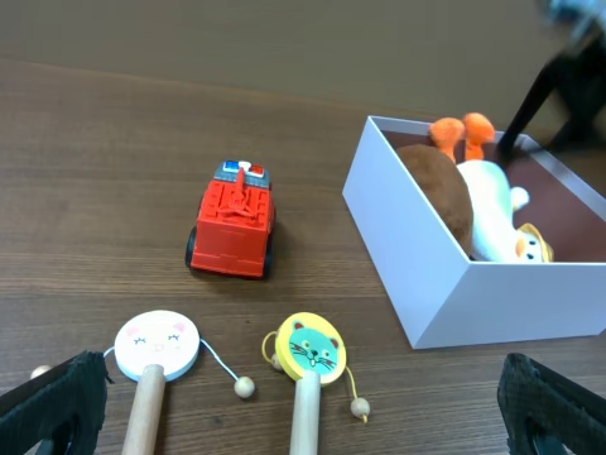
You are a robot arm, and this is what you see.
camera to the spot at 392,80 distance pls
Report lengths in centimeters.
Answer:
63.1cm.
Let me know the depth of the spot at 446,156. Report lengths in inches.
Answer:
14.2in.
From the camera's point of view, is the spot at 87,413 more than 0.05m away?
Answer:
Yes.
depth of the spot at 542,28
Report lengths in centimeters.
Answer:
61.5cm.
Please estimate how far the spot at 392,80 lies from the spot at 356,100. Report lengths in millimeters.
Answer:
61mm.
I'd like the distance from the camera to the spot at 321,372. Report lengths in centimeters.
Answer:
25.7cm.
